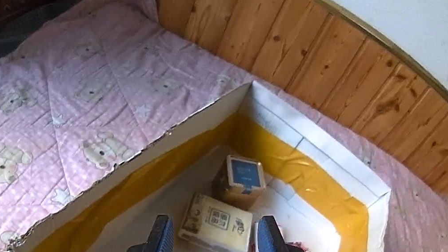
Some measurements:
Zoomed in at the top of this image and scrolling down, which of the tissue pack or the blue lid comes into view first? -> The blue lid
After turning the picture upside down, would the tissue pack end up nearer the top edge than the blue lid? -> Yes
